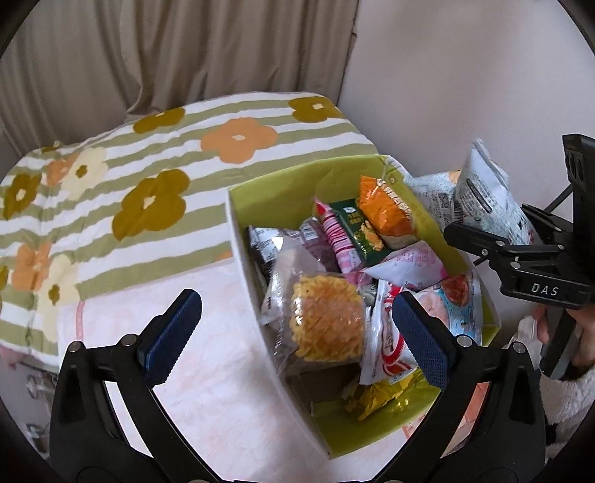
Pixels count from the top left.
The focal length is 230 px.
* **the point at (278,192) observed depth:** 11.8 inches.
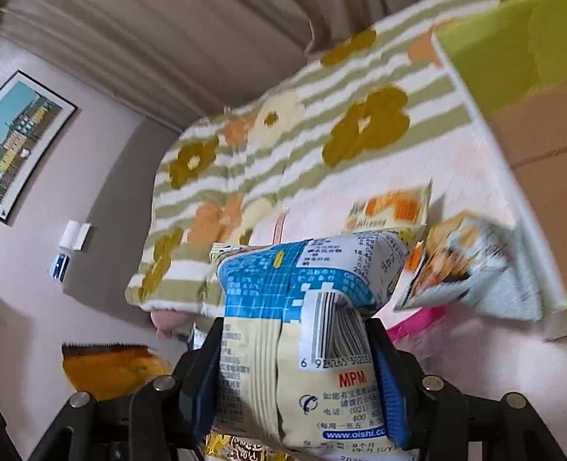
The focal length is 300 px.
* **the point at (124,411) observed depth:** 2.5 inches.
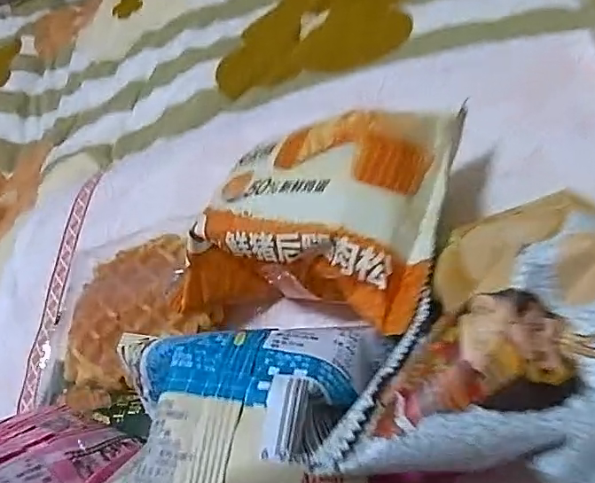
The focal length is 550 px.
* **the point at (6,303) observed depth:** 14.0 inches.
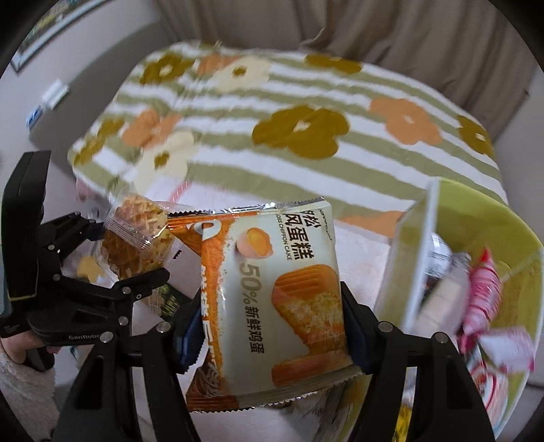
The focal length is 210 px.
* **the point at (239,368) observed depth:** 2.7 inches.
